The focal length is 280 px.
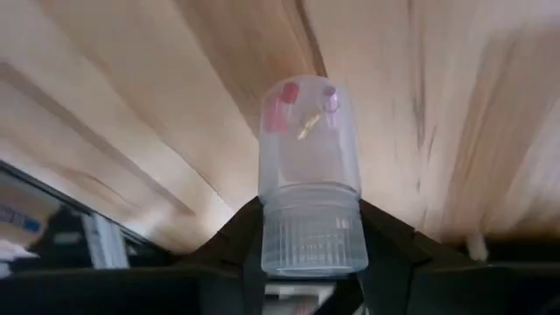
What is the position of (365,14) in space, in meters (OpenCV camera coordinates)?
(0.026, -0.046, 0.091)

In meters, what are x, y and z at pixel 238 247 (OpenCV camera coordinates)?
(-0.011, 0.021, 0.067)

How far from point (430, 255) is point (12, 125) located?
0.666ft

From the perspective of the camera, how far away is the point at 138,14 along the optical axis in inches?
3.79

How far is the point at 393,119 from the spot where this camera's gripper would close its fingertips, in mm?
55

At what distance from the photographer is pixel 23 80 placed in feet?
0.409

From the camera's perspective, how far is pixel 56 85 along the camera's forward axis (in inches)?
4.94

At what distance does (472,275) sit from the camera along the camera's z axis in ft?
0.142

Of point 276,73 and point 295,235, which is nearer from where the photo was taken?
point 295,235

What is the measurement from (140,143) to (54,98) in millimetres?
42

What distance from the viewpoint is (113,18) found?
0.098m

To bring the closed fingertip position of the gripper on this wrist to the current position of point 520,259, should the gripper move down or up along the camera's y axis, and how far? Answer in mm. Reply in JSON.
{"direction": "down", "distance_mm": 65}

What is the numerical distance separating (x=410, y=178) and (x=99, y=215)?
249 mm

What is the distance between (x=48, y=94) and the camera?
13.0cm

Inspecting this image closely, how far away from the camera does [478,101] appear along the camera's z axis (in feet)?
0.378

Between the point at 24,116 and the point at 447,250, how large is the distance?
0.193 metres

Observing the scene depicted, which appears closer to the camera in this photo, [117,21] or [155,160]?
[117,21]

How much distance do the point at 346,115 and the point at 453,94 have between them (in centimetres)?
4.8

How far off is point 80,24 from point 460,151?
0.565 feet

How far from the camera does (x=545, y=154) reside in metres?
0.136

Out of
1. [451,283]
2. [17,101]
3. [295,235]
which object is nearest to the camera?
[451,283]

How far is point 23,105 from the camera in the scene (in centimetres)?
13.8

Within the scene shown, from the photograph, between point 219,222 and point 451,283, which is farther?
point 219,222

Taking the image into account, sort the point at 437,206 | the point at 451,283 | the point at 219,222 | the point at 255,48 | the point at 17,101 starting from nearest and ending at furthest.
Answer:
the point at 451,283 < the point at 255,48 < the point at 17,101 < the point at 437,206 < the point at 219,222

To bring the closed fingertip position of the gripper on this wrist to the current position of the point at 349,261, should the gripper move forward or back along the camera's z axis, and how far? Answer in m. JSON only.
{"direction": "back", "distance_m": 0.032}

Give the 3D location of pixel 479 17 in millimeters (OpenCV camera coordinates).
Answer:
(62, -44, 89)

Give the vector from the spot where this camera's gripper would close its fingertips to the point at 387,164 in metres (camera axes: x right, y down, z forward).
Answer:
(0.045, -0.015, 0.045)
